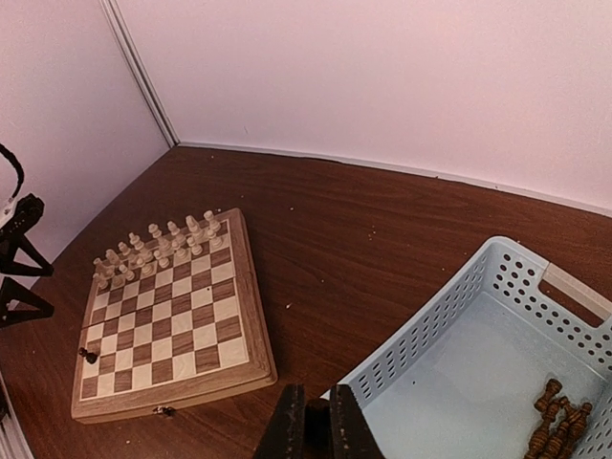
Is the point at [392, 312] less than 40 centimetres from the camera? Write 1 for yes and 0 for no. 1
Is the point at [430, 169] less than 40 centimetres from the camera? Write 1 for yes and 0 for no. 0
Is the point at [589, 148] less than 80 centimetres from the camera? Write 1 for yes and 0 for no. 1
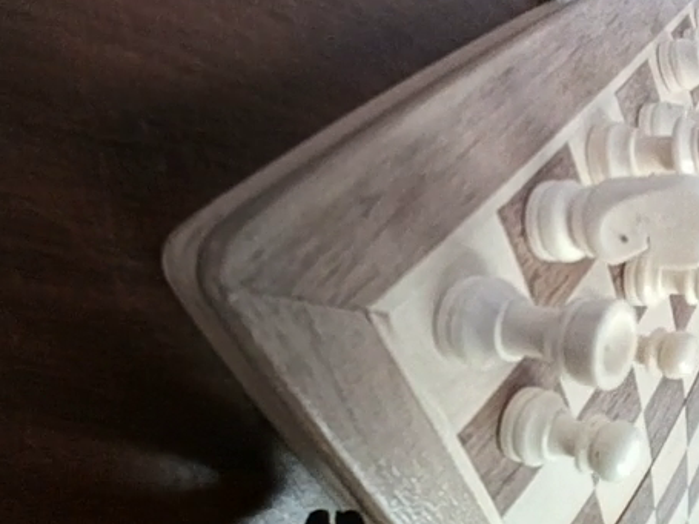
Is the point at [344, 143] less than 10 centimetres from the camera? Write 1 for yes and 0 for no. 1
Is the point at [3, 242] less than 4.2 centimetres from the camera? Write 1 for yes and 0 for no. 0
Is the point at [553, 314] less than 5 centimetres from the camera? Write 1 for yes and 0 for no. 0
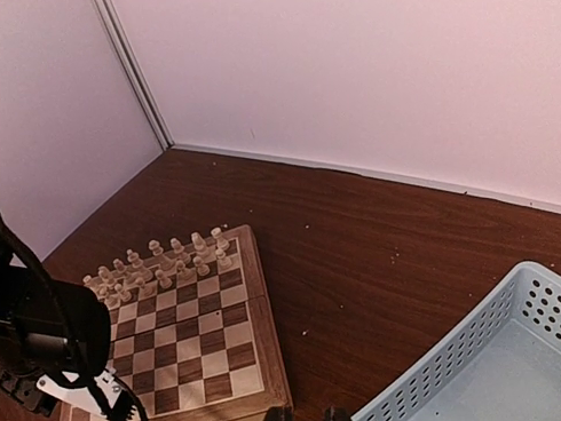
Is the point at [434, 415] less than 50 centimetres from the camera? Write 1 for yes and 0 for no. 1
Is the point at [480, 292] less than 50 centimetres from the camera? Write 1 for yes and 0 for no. 1
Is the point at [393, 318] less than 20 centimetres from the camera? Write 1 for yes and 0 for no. 0
